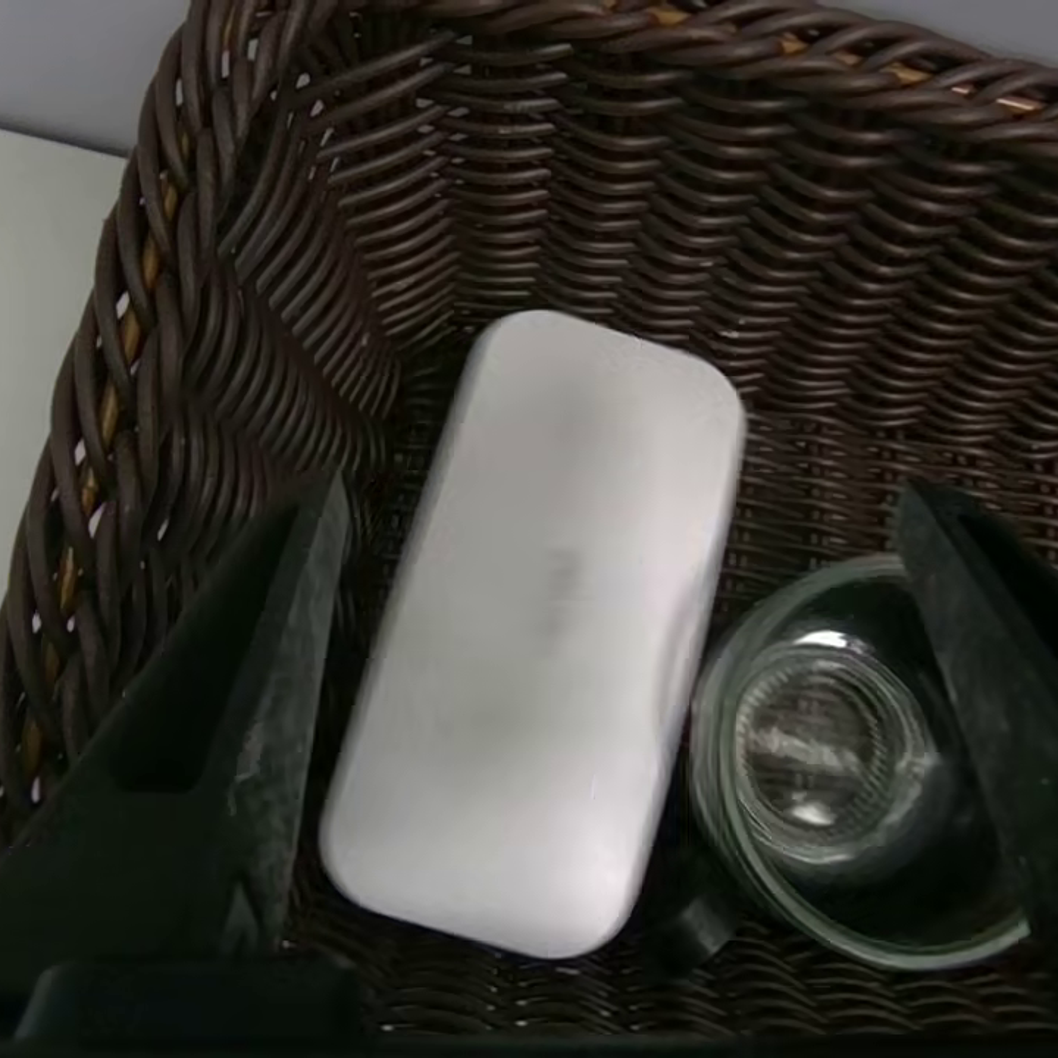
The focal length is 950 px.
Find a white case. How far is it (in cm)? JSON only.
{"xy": [550, 632], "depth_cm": 19.8}
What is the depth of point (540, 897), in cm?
18.6
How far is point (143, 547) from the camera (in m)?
0.139
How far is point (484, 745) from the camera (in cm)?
19.1
